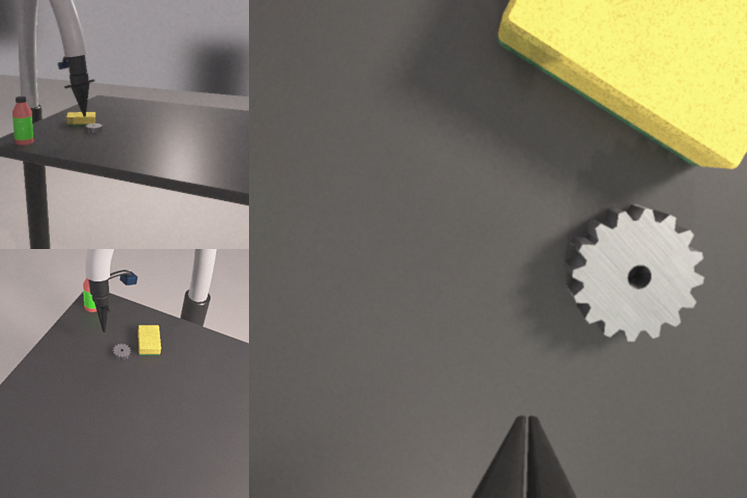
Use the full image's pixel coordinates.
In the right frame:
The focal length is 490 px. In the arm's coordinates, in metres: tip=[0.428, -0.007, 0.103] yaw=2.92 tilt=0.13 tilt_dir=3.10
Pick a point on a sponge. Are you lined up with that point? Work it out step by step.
Sponge: at (671, 62)
Going straight down, the gripper lands at: (509, 342)
Offset right in the image ≈ 0.052 m
Offset up in the image ≈ 0.116 m
Image right, in the arm's axes = (cos(yaw), sin(yaw)) = (cos(2.92), sin(2.92)) = (-0.976, 0.220)
Image up, in the arm's axes = (-sin(yaw), cos(yaw)) = (-0.220, -0.976)
Move = offset right * image right + offset up * image up = 0.052 * (-0.976, 0.220) + 0.116 * (-0.220, -0.976) = (-0.076, -0.102) m
Target = tip + move = (0.428, -0.007) + (-0.076, -0.102) = (0.352, -0.109) m
Length of the move = sqrt((-0.076)^2 + (-0.102)^2) = 0.127 m
Lined up (within 0.02 m)? 0.127 >= 0.02, so no
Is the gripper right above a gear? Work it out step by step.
Gear: at (648, 282)
Going straight down, the gripper lands at: (509, 342)
Offset right in the image ≈ 0.056 m
Offset up in the image ≈ 0.032 m
Image right, in the arm's axes = (cos(yaw), sin(yaw)) = (cos(2.92), sin(2.92)) = (-0.976, 0.220)
Image up, in the arm's axes = (-sin(yaw), cos(yaw)) = (-0.220, -0.976)
Move = offset right * image right + offset up * image up = 0.056 * (-0.976, 0.220) + 0.032 * (-0.220, -0.976) = (-0.062, -0.019) m
Target = tip + move = (0.428, -0.007) + (-0.062, -0.019) = (0.366, -0.026) m
Length of the move = sqrt((-0.062)^2 + (-0.019)^2) = 0.065 m
Lined up (within 0.02 m)? 0.065 >= 0.02, so no
